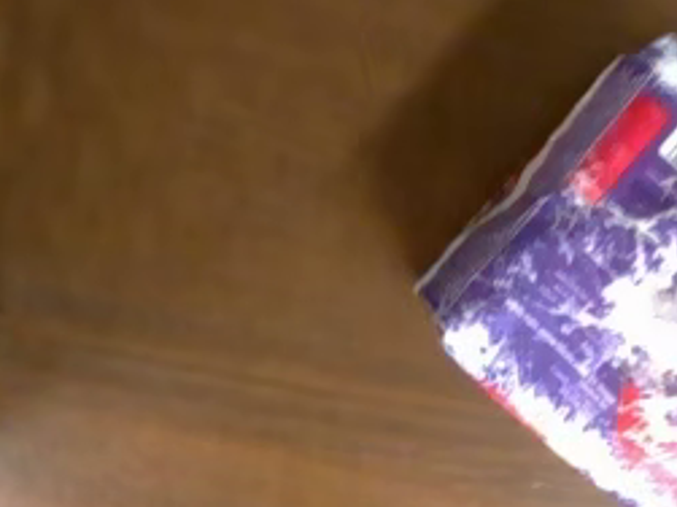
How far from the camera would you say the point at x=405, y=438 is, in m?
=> around 0.353 metres
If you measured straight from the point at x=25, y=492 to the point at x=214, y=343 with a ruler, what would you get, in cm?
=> around 10.4 centimetres
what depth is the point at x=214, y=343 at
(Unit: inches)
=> around 13.8 inches
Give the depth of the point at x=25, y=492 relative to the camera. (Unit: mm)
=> around 368 millimetres
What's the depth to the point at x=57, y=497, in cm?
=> around 36.7 centimetres
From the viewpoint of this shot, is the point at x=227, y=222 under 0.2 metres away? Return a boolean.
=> false
